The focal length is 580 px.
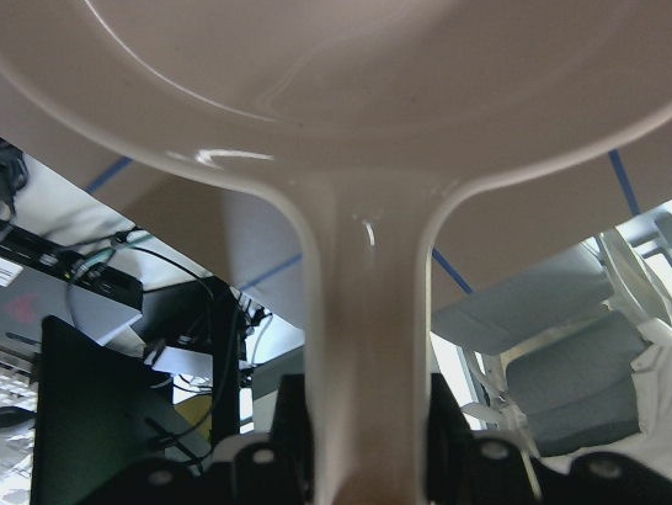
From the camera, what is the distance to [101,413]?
0.71 metres

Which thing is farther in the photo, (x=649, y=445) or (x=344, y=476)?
(x=649, y=445)

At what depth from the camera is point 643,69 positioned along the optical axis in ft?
0.52

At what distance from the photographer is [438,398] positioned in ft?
0.45

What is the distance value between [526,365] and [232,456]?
1820 mm

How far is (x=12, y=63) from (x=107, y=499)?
106 millimetres

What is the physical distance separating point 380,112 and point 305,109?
0.081 feet

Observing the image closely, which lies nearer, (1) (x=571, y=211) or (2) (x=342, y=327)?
(2) (x=342, y=327)

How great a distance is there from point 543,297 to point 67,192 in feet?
4.30

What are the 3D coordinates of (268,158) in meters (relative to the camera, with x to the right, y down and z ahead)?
(-0.018, -0.026, 0.157)

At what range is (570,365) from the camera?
169.6cm

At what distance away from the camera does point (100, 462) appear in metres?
0.65

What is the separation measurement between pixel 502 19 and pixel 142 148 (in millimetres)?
120

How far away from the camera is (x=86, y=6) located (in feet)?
0.56

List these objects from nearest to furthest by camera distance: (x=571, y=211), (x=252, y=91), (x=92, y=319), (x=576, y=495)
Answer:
(x=576, y=495), (x=252, y=91), (x=571, y=211), (x=92, y=319)

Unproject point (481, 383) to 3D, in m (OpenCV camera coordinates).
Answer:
(0.484, 0.436, 1.920)

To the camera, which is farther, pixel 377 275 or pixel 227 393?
pixel 227 393

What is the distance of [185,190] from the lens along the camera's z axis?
24.79 inches

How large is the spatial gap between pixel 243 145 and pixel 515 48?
9.3cm

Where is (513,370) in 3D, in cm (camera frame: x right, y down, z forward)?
(55.8, 37.0, 181.7)

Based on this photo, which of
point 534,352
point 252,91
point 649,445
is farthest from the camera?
point 534,352

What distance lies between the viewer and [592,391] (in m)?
1.65

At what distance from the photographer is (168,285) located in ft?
2.73
